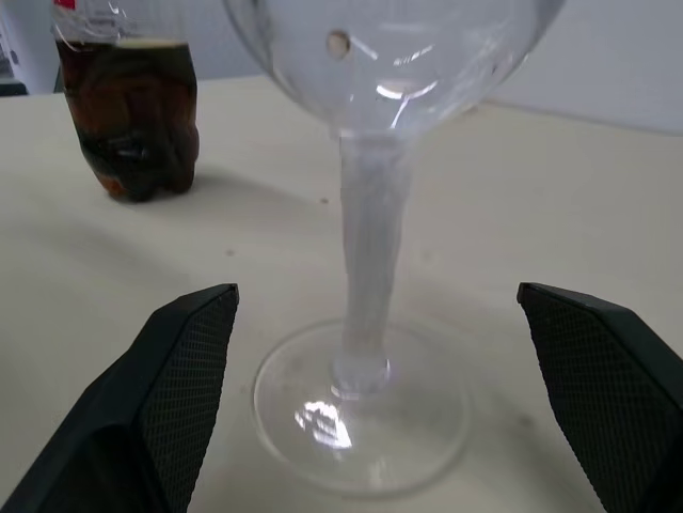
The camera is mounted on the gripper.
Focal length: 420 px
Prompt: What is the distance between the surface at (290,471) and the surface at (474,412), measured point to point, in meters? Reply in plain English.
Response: The Euclidean distance from the surface at (290,471) to the surface at (474,412) measures 0.065 meters.

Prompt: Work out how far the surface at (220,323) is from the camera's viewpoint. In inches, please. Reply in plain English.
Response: Along the camera's viewing axis, the surface at (220,323) is 3.5 inches out.

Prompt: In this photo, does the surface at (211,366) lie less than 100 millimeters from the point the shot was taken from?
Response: yes

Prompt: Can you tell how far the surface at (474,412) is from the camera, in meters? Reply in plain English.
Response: The surface at (474,412) has a depth from the camera of 0.144 meters.

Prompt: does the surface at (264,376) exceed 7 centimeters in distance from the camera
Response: yes

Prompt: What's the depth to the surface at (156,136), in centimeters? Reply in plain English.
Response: The surface at (156,136) sits 25.9 centimeters from the camera.

